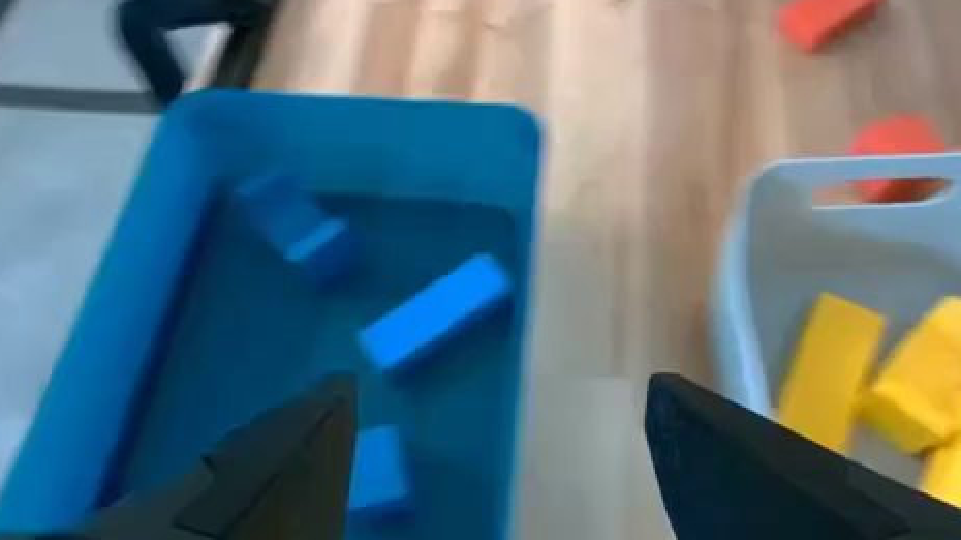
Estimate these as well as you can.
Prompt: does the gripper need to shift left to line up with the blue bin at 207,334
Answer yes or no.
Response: yes

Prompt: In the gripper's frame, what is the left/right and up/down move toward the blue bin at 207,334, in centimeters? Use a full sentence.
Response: The sideways and vertical offset from the gripper's axis to the blue bin at 207,334 is 13.6 cm left and 8.2 cm down.

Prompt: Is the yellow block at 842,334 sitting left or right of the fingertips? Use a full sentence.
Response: Compared with the jaws, the yellow block at 842,334 is off to the right.

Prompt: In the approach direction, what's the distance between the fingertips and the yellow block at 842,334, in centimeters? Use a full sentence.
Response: The approach depth from the fingertips to the yellow block at 842,334 is about 17.7 cm.

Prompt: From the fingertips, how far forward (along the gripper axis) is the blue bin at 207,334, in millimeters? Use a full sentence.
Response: Moving straight along its axis, the tool tip reaches the level of the blue bin at 207,334 after 215 mm.

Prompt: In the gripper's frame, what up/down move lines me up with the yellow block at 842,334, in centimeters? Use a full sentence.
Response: For the arm to point straight at the yellow block at 842,334, its up/down shift in the gripper's frame is 6.5 cm down.

